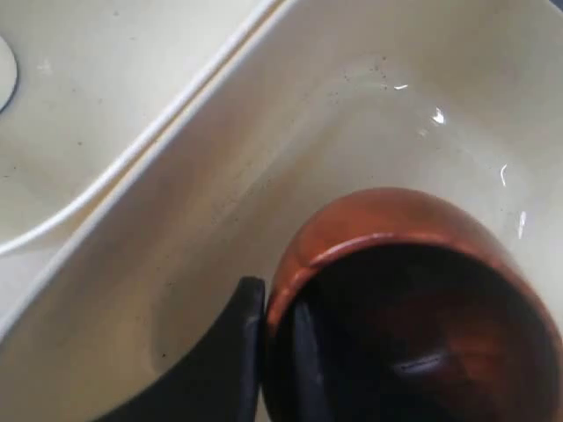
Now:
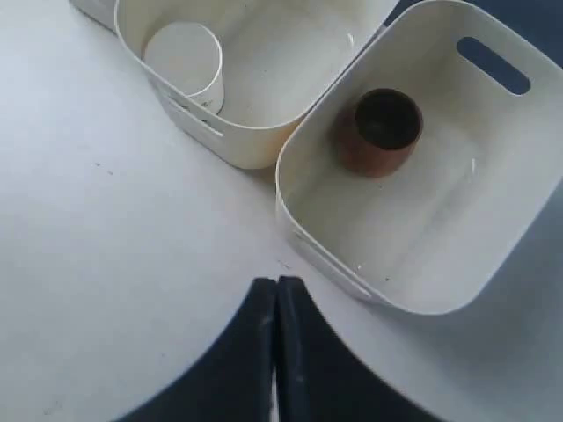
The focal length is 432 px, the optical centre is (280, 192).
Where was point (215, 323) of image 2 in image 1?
out of view
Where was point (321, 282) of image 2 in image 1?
out of view
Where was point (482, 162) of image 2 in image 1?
[544, 212]
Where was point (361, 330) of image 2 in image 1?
out of view
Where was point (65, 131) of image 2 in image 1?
out of view
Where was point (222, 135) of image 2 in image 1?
out of view
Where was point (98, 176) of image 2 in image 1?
out of view
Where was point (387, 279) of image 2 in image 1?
out of view
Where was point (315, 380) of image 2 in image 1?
on the gripper
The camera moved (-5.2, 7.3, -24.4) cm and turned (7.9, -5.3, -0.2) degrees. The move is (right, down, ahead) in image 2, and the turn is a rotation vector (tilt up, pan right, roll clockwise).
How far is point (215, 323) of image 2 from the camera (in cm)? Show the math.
Match in image 1: out of view, so can't triangulate
Depth by eye ≈ 42.6 cm
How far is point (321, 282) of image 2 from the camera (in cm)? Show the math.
Match in image 1: out of view, so can't triangulate
Depth by eye ≈ 44.6 cm
